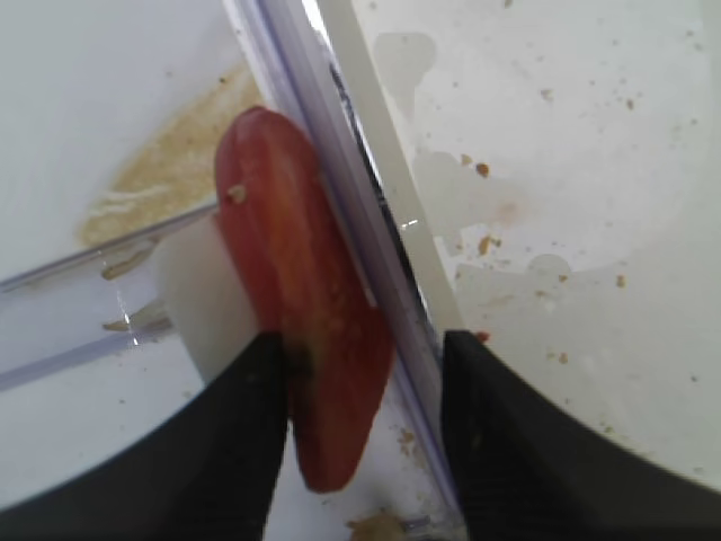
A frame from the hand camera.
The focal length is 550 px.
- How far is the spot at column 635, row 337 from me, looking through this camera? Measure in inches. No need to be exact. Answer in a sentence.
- The camera sees the spot at column 635, row 337 at a depth of 7 inches.
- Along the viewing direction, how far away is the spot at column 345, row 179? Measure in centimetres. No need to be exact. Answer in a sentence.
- Relative to the camera, the spot at column 345, row 179 sits at a depth of 17 centimetres.
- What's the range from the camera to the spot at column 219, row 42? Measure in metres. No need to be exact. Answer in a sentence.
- In this image, the depth of the spot at column 219, row 42 is roughly 0.16 metres.
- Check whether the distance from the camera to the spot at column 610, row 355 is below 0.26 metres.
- Yes.
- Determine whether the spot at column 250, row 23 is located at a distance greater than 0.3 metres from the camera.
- No.
